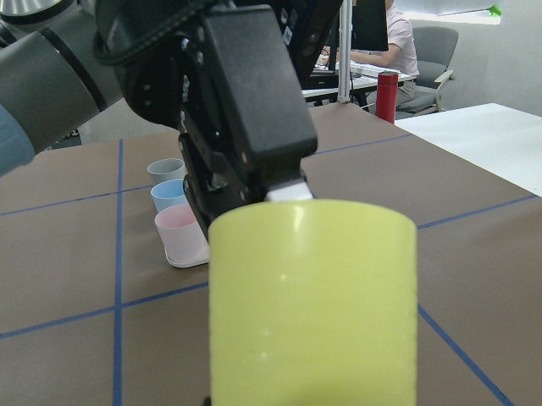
depth of the point at 442,185
A: 54.5 cm B: 83.6 cm
=> B: 83.6 cm
Tell me the distance between the camera and the point at 452,150.
A: 125.1 cm B: 59.0 cm C: 265.3 cm D: 562.4 cm
=> A: 125.1 cm
Order the point at 46,364 and the point at 39,214 by distance to the camera: which is closest?
A: the point at 39,214 B: the point at 46,364
=> B: the point at 46,364
The point at 47,143 nearer to the lens than the point at 59,247?
A: No B: Yes
=> B: Yes
Work out how far the point at 461,165 is from the camera's viewpoint.
A: 91.6 cm B: 131.8 cm
=> A: 91.6 cm
